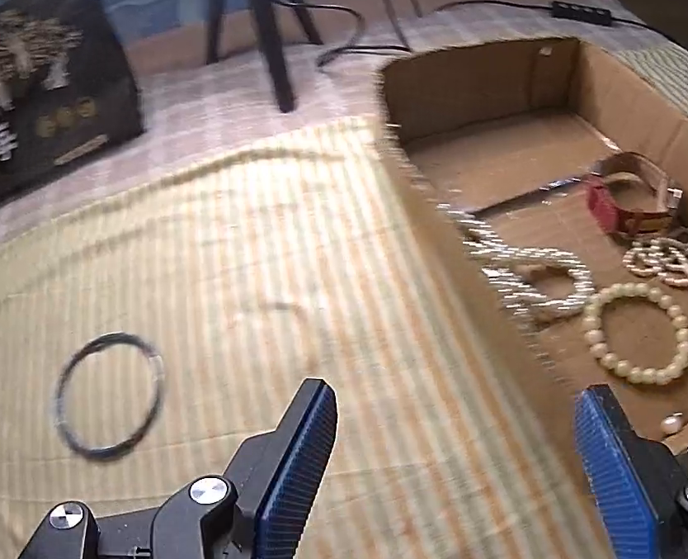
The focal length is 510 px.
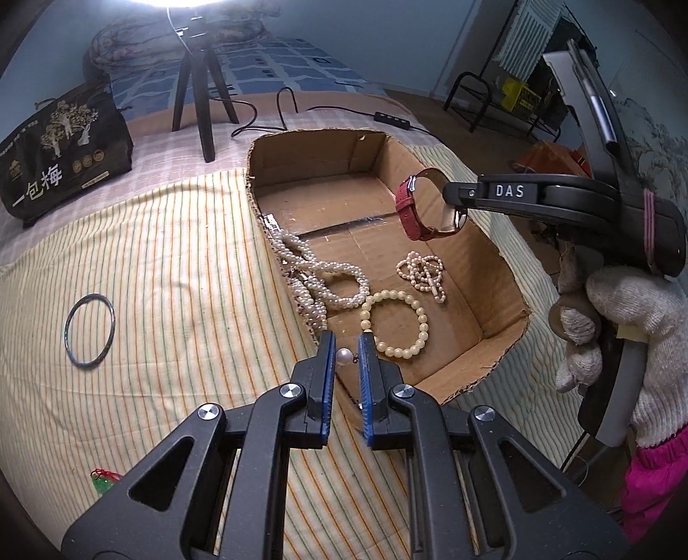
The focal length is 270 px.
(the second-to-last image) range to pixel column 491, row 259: 24.9 centimeters
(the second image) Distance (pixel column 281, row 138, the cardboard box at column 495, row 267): 24.0 centimeters
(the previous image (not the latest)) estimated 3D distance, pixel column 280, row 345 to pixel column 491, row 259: 11.5 centimeters
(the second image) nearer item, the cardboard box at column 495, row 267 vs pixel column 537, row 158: the cardboard box at column 495, row 267
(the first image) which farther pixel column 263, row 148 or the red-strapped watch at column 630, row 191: pixel column 263, row 148
